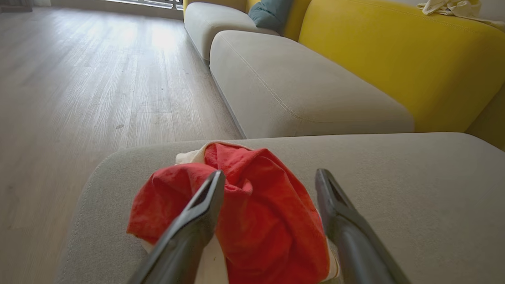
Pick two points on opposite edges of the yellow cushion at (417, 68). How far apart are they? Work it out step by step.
True size ≈ 106.6 cm
Edges: (299, 41), (499, 88)
Apparent size = √((499 − 299)² + (88 − 41)²) = 205 px
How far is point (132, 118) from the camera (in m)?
1.016
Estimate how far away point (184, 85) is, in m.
1.361
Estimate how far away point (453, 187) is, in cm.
41.3
